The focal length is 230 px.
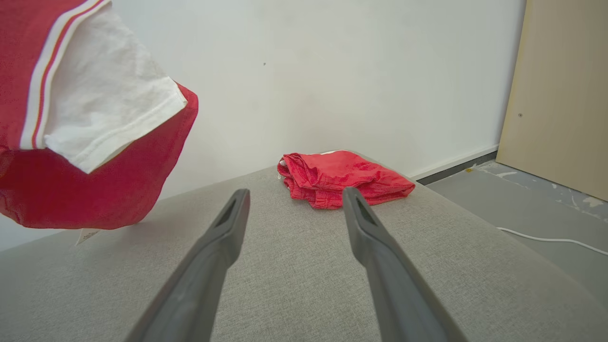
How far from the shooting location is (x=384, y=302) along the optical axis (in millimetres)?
66

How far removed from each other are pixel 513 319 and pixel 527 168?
1.054 m

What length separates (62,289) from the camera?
25.9 cm

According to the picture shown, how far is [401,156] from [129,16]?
0.841 meters

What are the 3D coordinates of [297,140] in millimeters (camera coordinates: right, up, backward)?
(-16, 86, -680)

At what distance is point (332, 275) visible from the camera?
0.765 feet

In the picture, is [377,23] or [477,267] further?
[377,23]

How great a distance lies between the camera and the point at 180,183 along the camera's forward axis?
2.021ft

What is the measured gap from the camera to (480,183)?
3.082ft

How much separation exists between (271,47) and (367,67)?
279 millimetres

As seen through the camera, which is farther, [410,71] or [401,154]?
[401,154]

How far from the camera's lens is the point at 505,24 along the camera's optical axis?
2.560 ft

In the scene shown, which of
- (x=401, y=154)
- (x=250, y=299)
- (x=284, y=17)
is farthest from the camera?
(x=401, y=154)

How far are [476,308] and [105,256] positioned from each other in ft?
1.390

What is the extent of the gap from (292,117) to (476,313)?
0.561 metres

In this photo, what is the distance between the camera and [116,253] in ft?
0.998

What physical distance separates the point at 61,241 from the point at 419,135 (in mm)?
959

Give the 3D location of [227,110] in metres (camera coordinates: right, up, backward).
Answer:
(-0.191, 0.149, -0.592)

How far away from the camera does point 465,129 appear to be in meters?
0.891

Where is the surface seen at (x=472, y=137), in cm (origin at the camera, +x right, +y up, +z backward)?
(67.7, 13.1, -92.1)

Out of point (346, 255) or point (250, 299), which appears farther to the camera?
point (346, 255)

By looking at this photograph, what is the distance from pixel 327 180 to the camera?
0.988 feet

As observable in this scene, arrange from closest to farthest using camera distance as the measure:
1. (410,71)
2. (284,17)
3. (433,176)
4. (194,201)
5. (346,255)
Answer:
(346,255) < (194,201) < (284,17) < (410,71) < (433,176)
